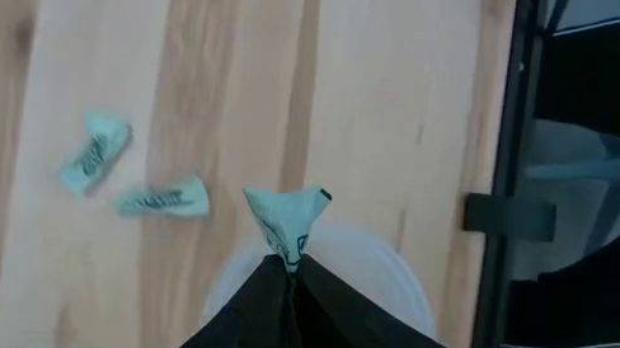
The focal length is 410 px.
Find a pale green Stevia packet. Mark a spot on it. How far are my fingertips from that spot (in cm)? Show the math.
Where the fingertips would meet: at (292, 275), depth ≈ 11.0 cm
Pale green Stevia packet: at (179, 200), depth ≈ 27.4 cm
Forward = object depth - fingertip depth = 27.4 - 11.0 = 16.4 cm
Right of the fingertips ≈ -6.0 cm
Down from the fingertips ≈ -2.1 cm
Distance = √(forward² + right² + down²) = √(16.4² + (-6.0)² + (-2.1)²) = 17.6 cm
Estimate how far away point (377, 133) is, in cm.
27.7
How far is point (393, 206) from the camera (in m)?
0.277
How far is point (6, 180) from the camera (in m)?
0.273
